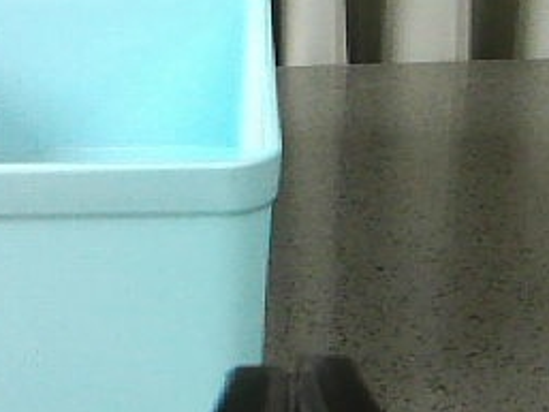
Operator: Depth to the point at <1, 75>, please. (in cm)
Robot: 58.5 cm.
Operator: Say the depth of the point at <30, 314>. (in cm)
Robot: 29.6 cm.
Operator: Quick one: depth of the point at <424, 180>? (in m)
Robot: 0.550 m.
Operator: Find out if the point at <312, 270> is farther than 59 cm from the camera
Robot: No.
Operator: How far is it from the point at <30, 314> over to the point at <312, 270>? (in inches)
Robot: 7.1 in.
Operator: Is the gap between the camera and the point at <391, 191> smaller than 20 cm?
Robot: No.
